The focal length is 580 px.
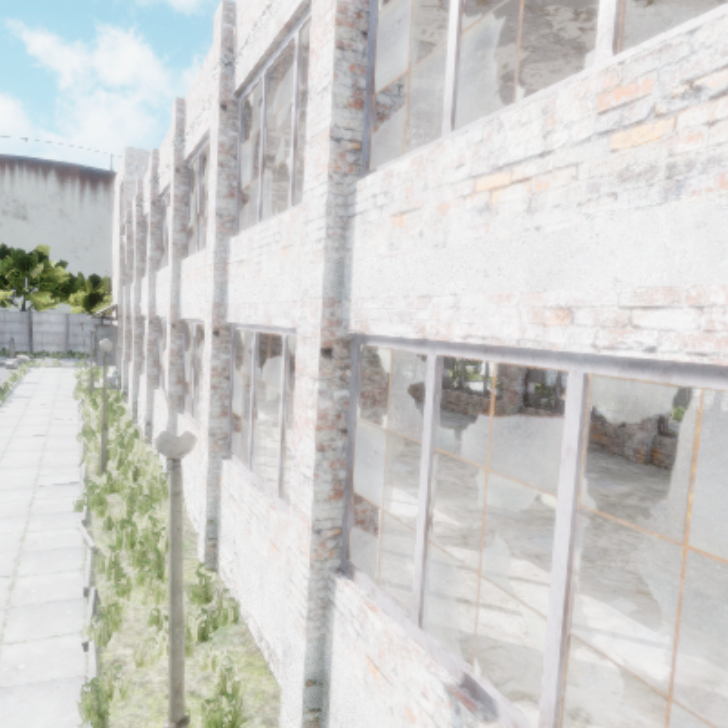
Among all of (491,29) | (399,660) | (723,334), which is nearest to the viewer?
(723,334)

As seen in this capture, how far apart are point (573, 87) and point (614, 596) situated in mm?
5926

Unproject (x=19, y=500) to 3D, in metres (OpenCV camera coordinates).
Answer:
(-7.49, 2.96, 12.10)

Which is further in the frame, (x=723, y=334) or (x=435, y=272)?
(x=435, y=272)

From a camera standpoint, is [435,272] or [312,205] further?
[312,205]

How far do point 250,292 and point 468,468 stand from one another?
685 centimetres

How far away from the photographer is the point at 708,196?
7.49 ft

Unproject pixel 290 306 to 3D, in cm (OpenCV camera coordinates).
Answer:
(-83, -63, 643)

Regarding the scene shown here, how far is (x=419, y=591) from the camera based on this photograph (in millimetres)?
4222

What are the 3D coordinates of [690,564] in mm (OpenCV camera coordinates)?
(4351, 2686, 7983)

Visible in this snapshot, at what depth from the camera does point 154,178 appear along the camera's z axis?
16.9 meters

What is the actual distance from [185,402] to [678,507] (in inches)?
404

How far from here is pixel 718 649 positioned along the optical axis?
5.82 m

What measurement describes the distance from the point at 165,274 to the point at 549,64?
1069cm

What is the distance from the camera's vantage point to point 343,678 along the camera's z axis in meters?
5.07

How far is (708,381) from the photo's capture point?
239cm

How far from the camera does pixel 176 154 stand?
42.3 ft

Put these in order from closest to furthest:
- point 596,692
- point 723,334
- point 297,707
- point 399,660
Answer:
point 723,334, point 399,660, point 596,692, point 297,707

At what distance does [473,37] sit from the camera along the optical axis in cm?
757

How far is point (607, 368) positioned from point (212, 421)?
7.45 meters

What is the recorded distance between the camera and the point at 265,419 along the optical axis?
56.1 feet

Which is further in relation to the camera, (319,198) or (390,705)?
(319,198)

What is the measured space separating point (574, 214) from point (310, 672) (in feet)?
15.3
